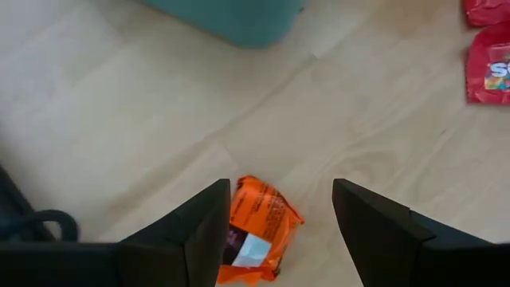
If the arm slides the red candy packet at [488, 70] to the right in the image, does that move it away from or toward the orange packet at [266, 220]?
A) toward
B) away from
=> B) away from
Drawing a vertical divider line midway between the red candy packet at [488, 70] and the orange packet at [266, 220], which side of it is the orange packet at [266, 220] on, left or right?
A) right
B) left
=> B) left
